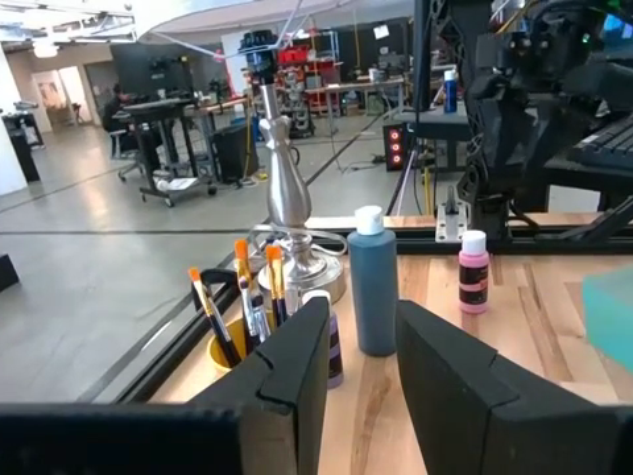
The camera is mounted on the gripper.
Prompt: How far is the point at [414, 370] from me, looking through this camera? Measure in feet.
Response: 0.3 feet

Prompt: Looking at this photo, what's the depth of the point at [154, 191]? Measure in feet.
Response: 14.1 feet

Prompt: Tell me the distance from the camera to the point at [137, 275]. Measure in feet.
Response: 9.2 feet

